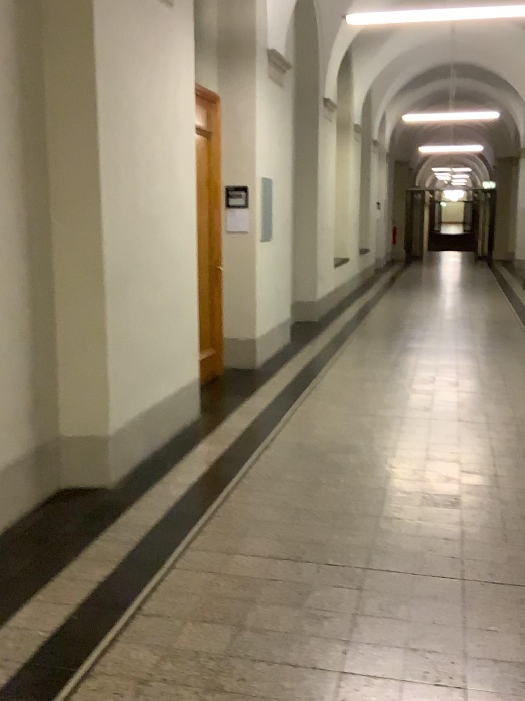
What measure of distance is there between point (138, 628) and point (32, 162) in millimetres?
2347

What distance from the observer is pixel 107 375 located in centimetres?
448

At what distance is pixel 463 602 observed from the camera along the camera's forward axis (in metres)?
3.16

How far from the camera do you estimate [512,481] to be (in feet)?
14.7

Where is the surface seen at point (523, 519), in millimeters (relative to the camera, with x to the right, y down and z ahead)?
(1272, 820, 3973)

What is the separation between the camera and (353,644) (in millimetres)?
2867

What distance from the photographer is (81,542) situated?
375 centimetres

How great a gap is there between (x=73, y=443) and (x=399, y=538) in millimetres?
1826

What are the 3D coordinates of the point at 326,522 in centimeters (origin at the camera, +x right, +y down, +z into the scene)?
(31, 84, 395)

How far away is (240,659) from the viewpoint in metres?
2.77

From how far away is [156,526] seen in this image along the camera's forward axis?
12.8ft

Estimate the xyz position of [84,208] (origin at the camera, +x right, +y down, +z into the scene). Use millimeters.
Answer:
(-934, -745, 4230)

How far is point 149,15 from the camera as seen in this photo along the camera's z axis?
4.83 m

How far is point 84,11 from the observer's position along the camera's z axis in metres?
4.04
